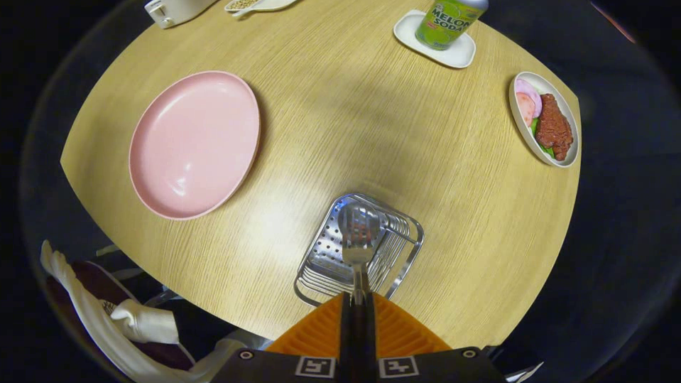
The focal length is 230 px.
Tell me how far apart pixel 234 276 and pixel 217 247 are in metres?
0.046

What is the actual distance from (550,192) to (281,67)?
473 millimetres

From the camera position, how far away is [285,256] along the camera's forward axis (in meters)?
0.251

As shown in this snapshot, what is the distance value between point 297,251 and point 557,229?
427 mm

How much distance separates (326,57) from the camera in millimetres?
270

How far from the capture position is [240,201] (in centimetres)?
25.2

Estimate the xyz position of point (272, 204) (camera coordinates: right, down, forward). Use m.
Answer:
(-0.077, 0.016, 0.253)

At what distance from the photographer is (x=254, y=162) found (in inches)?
10.09

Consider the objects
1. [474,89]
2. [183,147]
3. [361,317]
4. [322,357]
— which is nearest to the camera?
[322,357]

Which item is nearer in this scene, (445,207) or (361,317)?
(361,317)

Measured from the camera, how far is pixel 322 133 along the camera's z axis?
26.1 centimetres

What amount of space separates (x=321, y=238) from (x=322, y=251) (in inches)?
0.67

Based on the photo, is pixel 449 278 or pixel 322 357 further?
pixel 449 278

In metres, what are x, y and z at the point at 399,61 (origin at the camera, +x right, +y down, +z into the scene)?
(0.079, -0.215, 0.276)

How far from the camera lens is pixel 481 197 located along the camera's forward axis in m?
0.264

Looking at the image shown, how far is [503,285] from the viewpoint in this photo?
25.5 centimetres

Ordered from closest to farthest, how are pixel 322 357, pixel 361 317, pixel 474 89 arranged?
pixel 322 357 < pixel 361 317 < pixel 474 89

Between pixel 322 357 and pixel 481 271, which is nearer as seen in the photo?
pixel 322 357

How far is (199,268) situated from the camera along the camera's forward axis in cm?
24.5

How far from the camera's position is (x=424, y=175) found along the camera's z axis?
0.263 meters

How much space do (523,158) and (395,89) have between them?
0.229 meters

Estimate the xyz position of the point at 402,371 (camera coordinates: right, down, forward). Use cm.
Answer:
(1.9, 6.9, 5.2)

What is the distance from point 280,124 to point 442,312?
34.4 cm
